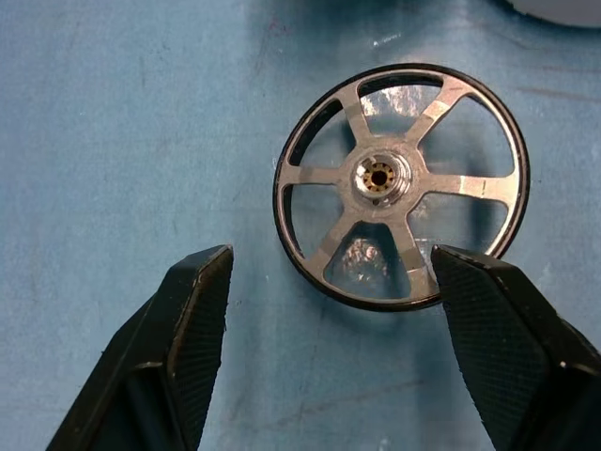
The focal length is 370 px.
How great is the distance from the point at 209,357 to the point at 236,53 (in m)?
0.142

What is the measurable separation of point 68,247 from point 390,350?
0.501 ft

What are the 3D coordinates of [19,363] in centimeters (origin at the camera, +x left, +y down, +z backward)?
(13.2, 6.3, -16.9)

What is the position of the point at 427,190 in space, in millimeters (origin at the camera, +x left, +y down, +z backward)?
(-39, -12, -113)

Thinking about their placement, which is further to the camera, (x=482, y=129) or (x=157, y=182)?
(x=157, y=182)

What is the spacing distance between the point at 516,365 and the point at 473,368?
15mm

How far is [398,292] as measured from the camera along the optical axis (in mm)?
141

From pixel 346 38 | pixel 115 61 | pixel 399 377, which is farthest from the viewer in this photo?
pixel 115 61

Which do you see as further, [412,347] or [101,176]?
[101,176]

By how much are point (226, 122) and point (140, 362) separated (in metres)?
0.127

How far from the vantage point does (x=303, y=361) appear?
0.144 m

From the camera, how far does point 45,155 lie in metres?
0.183

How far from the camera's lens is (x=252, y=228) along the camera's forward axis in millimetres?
156

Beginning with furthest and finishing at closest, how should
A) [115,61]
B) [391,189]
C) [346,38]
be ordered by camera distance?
[115,61]
[346,38]
[391,189]

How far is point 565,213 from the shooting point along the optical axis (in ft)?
0.438

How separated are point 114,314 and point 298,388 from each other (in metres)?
0.088

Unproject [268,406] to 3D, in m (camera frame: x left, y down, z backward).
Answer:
(0.013, 0.070, -0.144)

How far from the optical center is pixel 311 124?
13.9 cm

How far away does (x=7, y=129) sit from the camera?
0.623 ft

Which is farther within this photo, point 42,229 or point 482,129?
point 42,229

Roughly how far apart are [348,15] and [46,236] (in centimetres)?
17.6

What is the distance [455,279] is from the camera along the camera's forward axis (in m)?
0.093

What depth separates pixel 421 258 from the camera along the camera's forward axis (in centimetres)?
11.4
